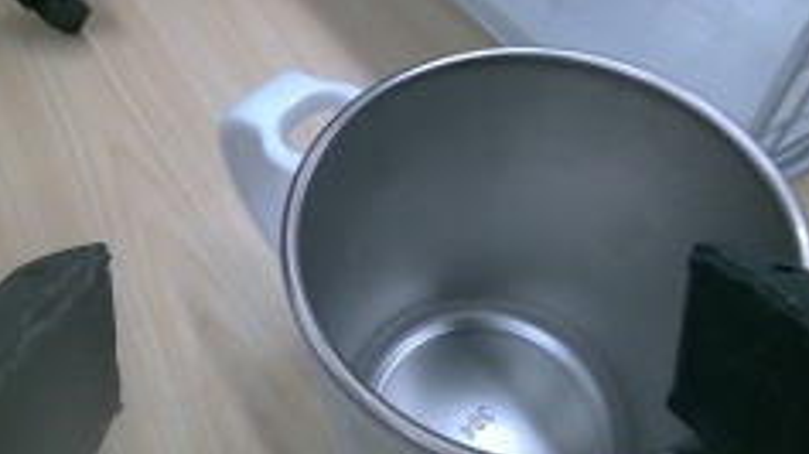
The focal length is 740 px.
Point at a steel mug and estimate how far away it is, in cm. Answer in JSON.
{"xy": [489, 213], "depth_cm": 18.9}
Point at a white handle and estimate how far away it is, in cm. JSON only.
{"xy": [291, 97], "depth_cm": 16.4}
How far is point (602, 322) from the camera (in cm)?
19.6
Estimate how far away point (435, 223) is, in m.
0.189
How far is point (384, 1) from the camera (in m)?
0.316
